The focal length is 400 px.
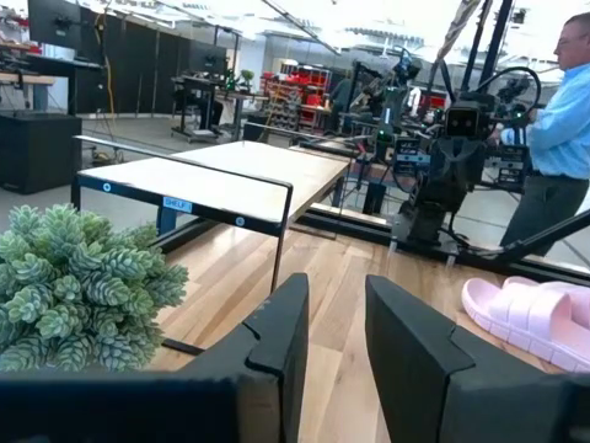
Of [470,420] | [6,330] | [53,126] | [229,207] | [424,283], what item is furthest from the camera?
[53,126]

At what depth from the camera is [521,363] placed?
59 mm

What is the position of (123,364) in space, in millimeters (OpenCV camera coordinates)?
(-113, 94, 263)

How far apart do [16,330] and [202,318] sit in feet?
0.705

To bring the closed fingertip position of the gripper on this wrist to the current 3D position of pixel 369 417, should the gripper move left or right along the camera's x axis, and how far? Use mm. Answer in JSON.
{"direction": "right", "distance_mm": 50}

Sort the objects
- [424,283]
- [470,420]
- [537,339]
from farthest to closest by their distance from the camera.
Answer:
[424,283] > [537,339] > [470,420]

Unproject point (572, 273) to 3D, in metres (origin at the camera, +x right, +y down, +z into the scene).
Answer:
(0.519, 0.098, 0.723)

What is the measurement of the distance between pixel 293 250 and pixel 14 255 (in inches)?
17.89

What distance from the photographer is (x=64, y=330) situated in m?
0.238

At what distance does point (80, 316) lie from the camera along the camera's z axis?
25.3 centimetres

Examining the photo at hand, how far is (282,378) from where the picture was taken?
5.6 centimetres

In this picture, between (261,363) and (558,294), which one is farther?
(558,294)

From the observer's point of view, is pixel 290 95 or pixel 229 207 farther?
pixel 290 95

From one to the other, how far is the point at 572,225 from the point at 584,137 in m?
1.126

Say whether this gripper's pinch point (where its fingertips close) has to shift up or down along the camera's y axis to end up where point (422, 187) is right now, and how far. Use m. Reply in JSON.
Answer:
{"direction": "up", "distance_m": 0.082}

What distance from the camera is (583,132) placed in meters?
1.523

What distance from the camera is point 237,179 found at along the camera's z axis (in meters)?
0.415

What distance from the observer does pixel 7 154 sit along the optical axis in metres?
3.098

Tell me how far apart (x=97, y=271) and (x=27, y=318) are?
0.050 meters

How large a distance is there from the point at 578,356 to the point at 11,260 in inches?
21.59

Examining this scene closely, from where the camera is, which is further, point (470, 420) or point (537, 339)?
point (537, 339)

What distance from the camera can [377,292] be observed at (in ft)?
0.295

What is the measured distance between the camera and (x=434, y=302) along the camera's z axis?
565mm

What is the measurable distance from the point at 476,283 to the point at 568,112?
1.324 meters

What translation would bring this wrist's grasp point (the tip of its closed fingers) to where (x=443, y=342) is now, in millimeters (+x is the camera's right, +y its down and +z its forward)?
(12, 1, -42)

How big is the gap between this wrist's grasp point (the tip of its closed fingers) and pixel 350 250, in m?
0.614

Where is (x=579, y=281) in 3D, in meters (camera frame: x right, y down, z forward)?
(0.524, 0.110, 0.710)
